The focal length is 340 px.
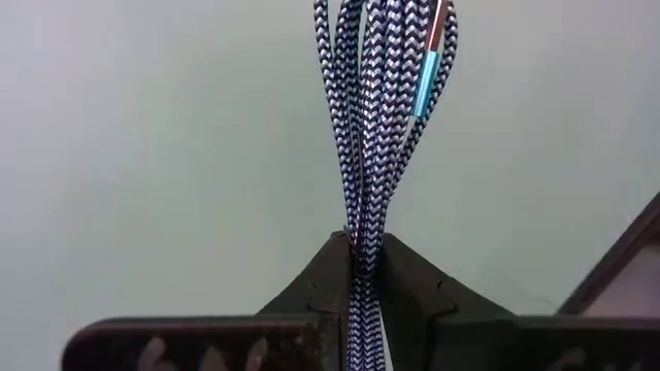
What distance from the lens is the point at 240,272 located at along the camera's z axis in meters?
0.173

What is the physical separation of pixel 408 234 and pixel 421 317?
0.116 metres

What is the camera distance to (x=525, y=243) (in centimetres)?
19.1

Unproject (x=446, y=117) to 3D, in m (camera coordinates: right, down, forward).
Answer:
(0.056, -0.035, 0.164)

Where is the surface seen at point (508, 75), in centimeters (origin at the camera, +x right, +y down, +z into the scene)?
(8.6, -5.5, 16.2)

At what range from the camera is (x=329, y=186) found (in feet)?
0.545

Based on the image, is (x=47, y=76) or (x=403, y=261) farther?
(x=47, y=76)

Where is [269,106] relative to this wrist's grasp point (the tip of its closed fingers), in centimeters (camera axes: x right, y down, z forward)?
(-3.9, -5.6, 4.2)

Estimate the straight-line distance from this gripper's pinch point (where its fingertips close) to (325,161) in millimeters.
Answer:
63

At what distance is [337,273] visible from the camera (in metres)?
0.075

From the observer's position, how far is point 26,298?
0.163 m

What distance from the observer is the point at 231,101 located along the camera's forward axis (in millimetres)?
149

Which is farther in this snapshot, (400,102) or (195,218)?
(195,218)

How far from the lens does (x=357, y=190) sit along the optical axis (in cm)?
9.0

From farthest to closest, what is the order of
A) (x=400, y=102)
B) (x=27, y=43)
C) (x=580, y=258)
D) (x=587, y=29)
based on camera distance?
(x=580, y=258)
(x=587, y=29)
(x=27, y=43)
(x=400, y=102)

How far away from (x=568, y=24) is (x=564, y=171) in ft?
0.244

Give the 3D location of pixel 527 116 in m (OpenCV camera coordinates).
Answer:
(0.099, -0.037, 0.169)

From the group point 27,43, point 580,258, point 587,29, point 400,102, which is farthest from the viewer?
point 580,258

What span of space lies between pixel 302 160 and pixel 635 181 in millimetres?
189

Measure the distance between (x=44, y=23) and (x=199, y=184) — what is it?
87 mm

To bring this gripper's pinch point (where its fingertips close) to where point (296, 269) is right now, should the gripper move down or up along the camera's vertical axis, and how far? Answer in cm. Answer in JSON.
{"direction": "down", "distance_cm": 2.4}

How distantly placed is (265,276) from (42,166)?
11.3cm

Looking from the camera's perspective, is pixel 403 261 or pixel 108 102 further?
pixel 108 102

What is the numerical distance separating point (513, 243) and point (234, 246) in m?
0.154

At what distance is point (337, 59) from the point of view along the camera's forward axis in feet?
0.274

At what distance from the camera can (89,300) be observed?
0.549 feet

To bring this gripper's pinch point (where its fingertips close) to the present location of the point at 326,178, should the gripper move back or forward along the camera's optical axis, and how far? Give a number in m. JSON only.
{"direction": "forward", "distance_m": 0.055}
